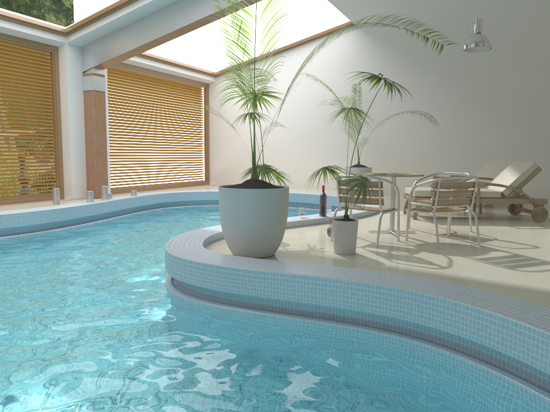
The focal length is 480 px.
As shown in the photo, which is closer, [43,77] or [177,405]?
[177,405]

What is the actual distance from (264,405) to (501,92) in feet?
34.9

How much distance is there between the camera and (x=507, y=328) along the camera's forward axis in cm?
257

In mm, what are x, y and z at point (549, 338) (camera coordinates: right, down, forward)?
(1349, 651, 2343)

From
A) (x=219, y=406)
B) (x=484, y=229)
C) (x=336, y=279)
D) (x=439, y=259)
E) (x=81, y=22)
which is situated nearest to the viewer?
(x=219, y=406)

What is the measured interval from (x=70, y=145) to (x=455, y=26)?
8.96 metres

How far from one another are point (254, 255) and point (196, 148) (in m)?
10.3

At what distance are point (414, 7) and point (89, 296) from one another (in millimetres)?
10509

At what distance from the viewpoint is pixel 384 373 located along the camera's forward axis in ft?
8.65

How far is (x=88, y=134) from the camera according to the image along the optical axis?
31.9 feet

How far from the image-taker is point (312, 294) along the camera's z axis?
135 inches

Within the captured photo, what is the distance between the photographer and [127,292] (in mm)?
4144

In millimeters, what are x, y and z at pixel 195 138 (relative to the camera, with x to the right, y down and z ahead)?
(-2342, -1993, 14082)

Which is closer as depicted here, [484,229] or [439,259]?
[439,259]

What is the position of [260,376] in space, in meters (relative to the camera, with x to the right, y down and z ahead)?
(-0.08, 0.93, 2.59)

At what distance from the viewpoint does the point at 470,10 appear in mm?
10973

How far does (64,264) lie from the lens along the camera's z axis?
5.14 m

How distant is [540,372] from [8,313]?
3.56m

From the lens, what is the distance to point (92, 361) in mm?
2758

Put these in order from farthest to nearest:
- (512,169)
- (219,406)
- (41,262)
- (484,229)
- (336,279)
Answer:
(512,169) → (484,229) → (41,262) → (336,279) → (219,406)

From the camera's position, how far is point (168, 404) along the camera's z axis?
2294 millimetres

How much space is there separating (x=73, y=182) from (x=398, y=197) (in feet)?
22.8

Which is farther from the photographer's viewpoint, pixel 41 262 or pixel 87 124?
pixel 87 124
